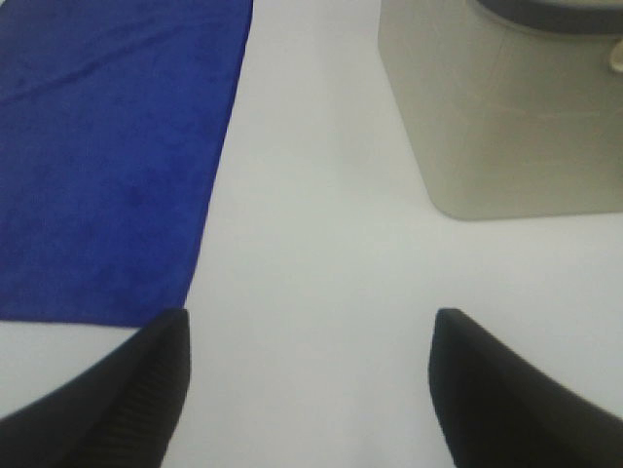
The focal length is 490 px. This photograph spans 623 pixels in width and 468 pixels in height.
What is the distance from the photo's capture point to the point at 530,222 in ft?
1.352

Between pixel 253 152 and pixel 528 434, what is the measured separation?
1.369 ft

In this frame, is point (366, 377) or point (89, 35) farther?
point (89, 35)

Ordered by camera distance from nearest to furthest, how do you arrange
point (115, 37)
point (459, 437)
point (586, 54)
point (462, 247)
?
point (459, 437), point (586, 54), point (462, 247), point (115, 37)

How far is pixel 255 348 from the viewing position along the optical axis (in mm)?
361

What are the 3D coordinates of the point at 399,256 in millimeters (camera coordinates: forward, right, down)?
(400, 72, 33)

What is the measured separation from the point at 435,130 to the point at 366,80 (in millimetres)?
168

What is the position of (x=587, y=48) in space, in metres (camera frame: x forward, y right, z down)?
(0.265, 0.148, -0.091)

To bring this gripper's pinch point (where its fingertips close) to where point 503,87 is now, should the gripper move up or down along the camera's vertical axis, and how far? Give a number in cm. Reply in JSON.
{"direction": "up", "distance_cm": 10.7}

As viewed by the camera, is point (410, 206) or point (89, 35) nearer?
point (410, 206)

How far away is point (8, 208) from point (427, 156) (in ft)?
1.217

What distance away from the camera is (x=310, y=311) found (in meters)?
0.377

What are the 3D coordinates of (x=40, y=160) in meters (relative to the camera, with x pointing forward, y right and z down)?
(0.466, -0.257, -0.054)

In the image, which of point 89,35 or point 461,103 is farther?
point 89,35

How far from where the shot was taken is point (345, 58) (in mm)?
556

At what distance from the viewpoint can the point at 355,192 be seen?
1.446 ft

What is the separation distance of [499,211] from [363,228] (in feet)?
0.366

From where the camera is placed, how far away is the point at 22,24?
0.599 meters

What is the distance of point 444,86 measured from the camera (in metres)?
0.353

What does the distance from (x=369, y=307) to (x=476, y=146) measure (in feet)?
0.467

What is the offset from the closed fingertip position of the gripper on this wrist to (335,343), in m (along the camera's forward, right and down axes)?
(0.241, 0.017, 0.062)

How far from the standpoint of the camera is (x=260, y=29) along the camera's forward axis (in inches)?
23.37

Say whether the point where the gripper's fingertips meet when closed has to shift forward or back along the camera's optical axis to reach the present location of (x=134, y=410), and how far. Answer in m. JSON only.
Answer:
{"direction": "back", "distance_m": 0.035}

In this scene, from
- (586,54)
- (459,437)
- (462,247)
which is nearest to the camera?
(459,437)

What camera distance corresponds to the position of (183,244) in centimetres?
41.2

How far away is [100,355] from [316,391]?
0.531 feet

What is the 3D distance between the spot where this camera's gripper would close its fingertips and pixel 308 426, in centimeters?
23.4
